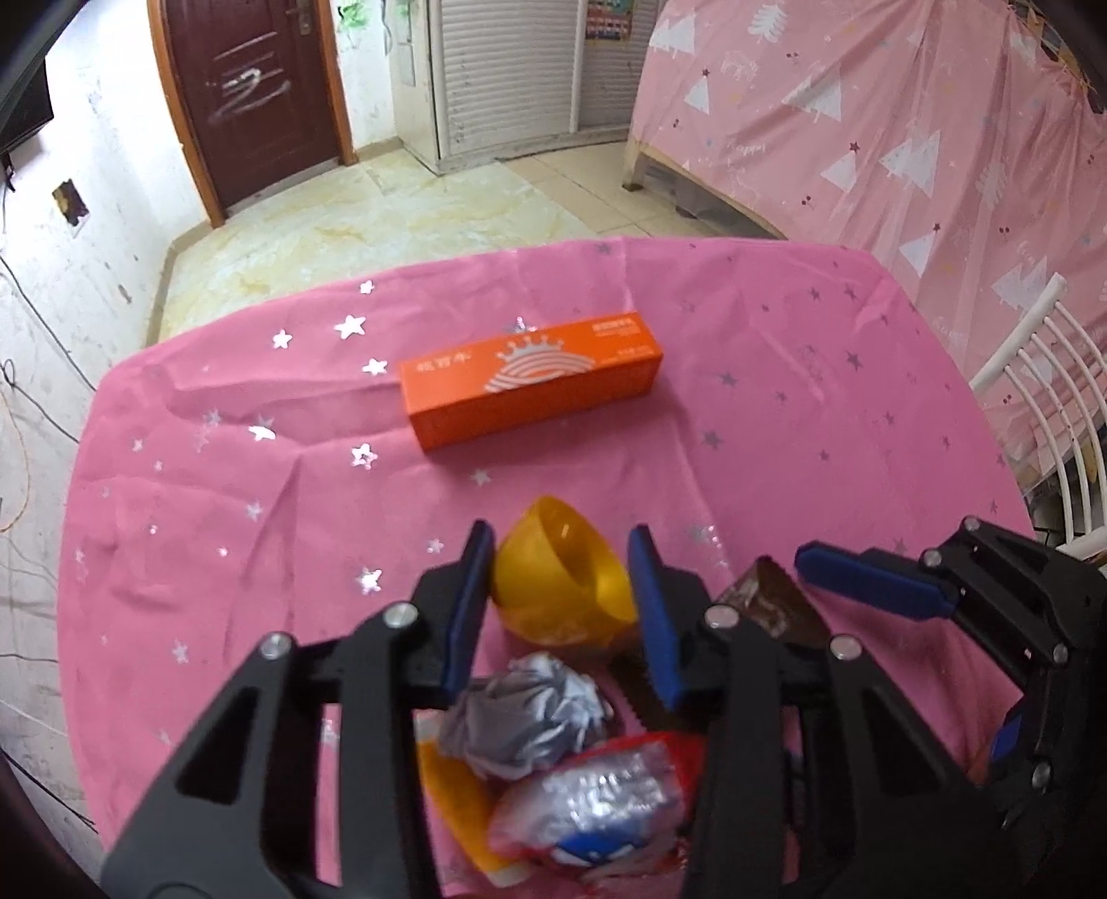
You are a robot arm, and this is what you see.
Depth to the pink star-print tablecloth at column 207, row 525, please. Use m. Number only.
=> 0.124
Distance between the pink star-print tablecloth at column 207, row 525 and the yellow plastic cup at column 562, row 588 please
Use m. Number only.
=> 0.145
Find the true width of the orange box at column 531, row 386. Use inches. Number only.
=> 1.3
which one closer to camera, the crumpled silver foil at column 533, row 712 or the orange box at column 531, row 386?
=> crumpled silver foil
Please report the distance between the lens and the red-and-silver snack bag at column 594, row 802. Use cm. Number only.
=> 6.8
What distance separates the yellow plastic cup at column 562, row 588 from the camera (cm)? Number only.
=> 9.3
